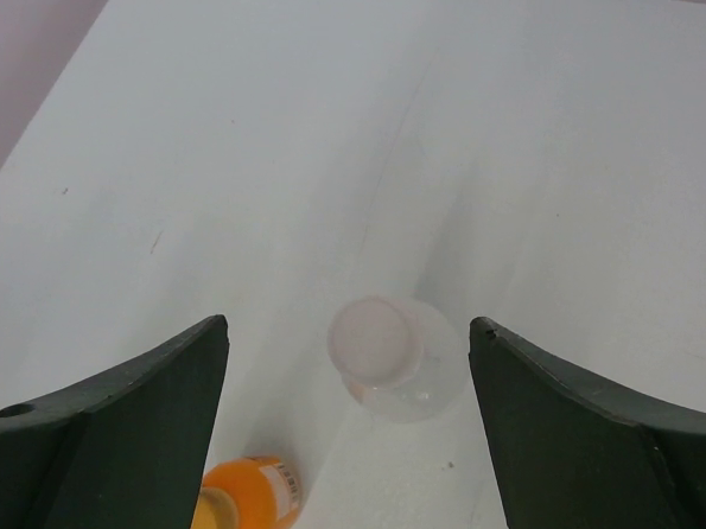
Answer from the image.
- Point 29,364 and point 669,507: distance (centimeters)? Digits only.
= 53.4
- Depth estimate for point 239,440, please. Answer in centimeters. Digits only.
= 38.4
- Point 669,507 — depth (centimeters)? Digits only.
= 5.8
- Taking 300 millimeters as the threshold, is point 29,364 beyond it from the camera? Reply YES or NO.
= YES
